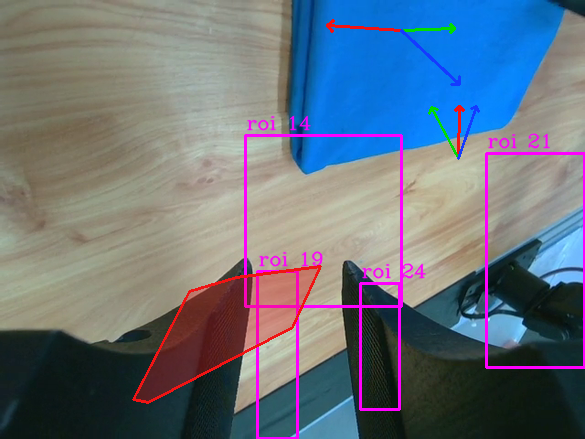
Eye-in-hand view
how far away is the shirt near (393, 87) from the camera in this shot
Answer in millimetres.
Close to 232 millimeters.
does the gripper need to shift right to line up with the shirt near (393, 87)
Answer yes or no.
yes
